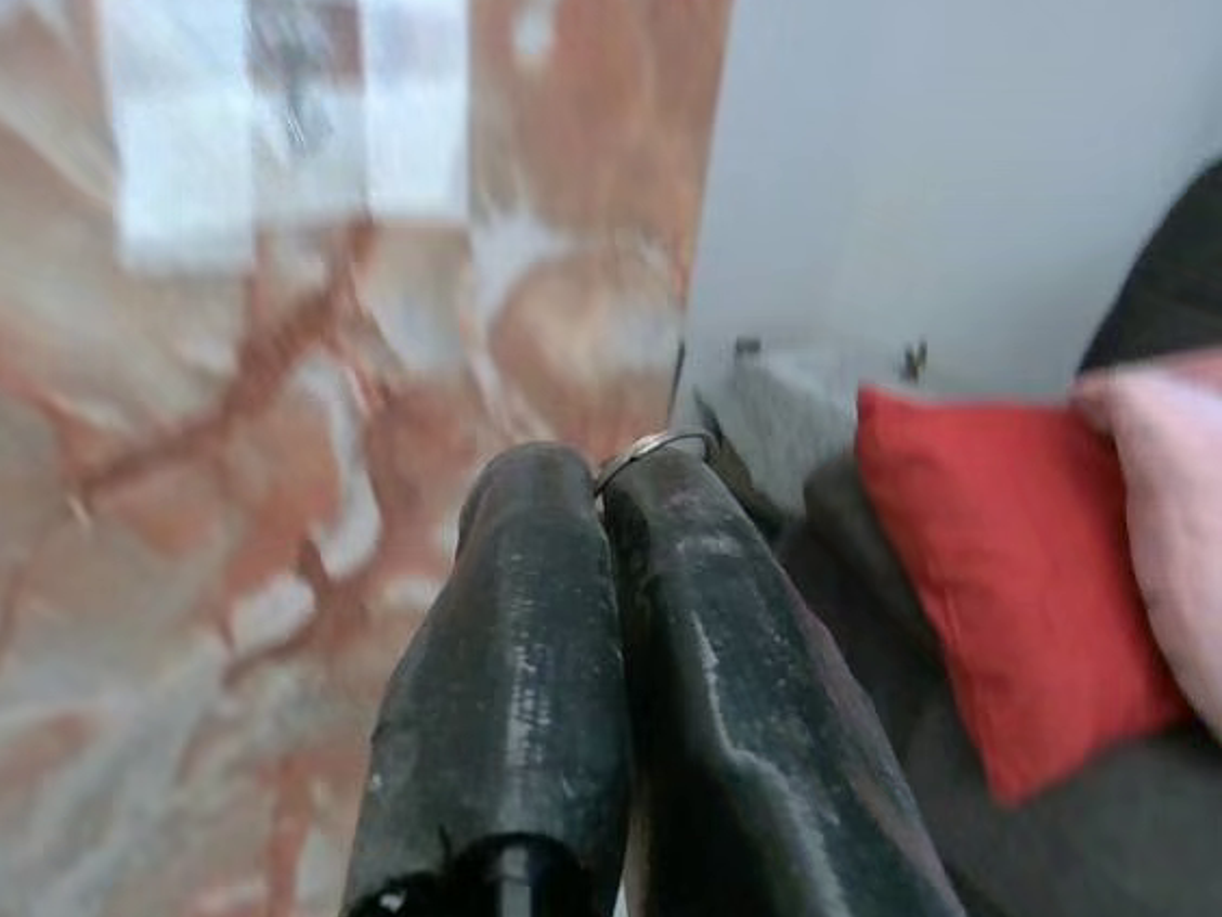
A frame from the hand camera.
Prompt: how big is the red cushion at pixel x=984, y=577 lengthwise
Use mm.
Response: The maximum extent of the red cushion at pixel x=984, y=577 is roughly 347mm.

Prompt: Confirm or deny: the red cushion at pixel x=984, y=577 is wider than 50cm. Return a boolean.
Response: false

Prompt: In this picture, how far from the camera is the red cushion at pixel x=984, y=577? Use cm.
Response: The z-distance from the camera to the red cushion at pixel x=984, y=577 is 80.4cm.

